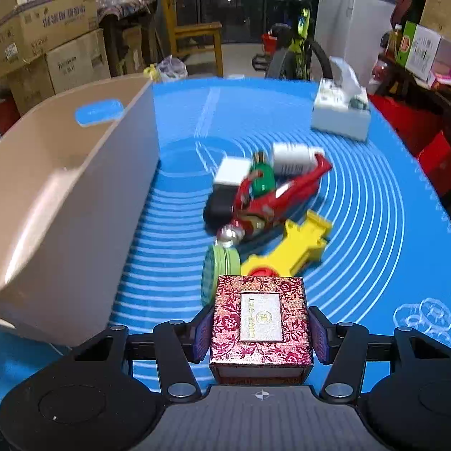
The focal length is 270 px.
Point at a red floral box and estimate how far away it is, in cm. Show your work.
Position in the image: (261, 322)
Opposite edges: (212, 329), (308, 331)
Span in the image = √((308 − 212)² + (331 − 329)²) = 96 px
True span ≈ 4.2 cm
Distance from the camera = focal length × true span ÷ span in the image = 270 × 4.2 ÷ 96 = 11.8 cm
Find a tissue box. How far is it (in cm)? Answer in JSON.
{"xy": [340, 111], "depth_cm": 34.5}
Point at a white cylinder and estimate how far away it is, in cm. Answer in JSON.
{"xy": [294, 157], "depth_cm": 28.4}
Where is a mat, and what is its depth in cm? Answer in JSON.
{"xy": [388, 221], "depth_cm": 27.8}
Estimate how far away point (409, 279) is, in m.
0.236
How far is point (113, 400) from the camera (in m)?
0.048
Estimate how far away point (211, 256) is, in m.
0.191
